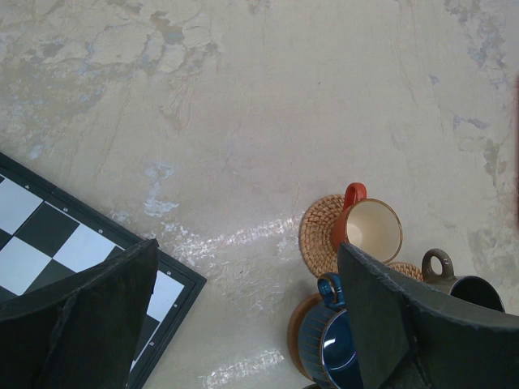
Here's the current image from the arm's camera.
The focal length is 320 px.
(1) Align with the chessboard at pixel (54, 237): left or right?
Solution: left
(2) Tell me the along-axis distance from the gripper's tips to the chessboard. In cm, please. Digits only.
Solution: 7.3
